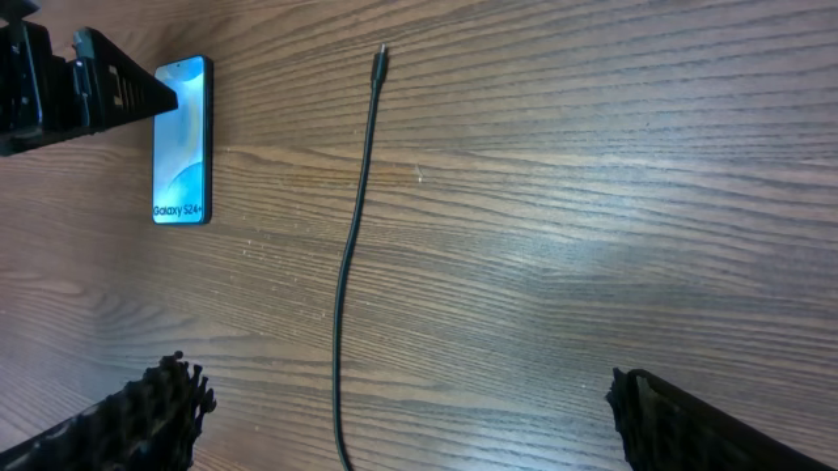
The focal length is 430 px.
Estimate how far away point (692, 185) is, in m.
0.238
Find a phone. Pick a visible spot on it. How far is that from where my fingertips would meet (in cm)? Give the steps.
Where the fingertips would meet: at (413, 389), depth ~ 9.5 cm
Phone: at (181, 191), depth ~ 39.8 cm
Forward = object depth - fingertip depth = 39.8 - 9.5 = 30.3 cm
Right of the fingertips ~ -21.9 cm
Down from the fingertips ~ -7.4 cm
Straight-line distance = sqrt(forward**2 + right**2 + down**2) = sqrt(30.3**2 + (-21.9)**2 + (-7.4)**2) = 38.1 cm
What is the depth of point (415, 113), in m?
0.309
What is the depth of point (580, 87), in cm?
26.3
